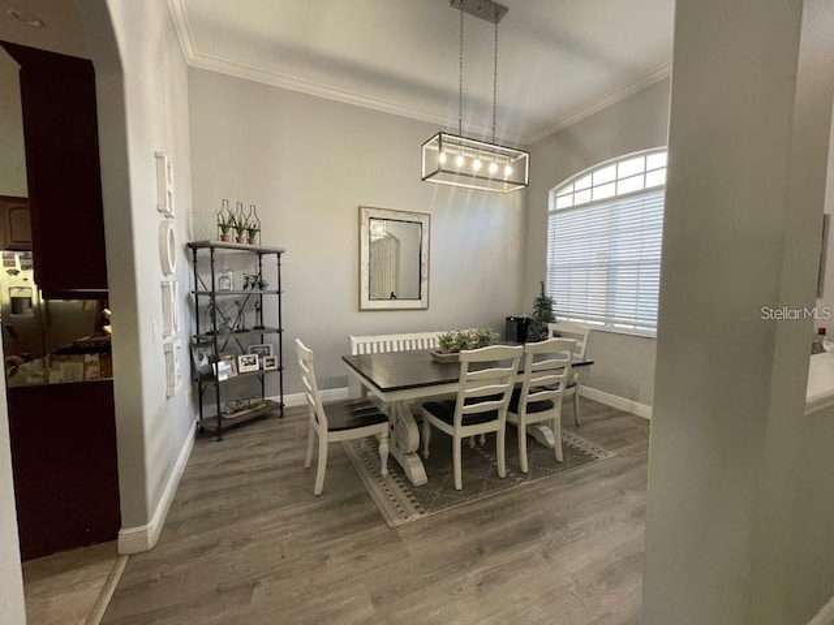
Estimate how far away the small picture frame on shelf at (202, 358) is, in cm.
321.7
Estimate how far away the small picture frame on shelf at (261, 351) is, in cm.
364.3
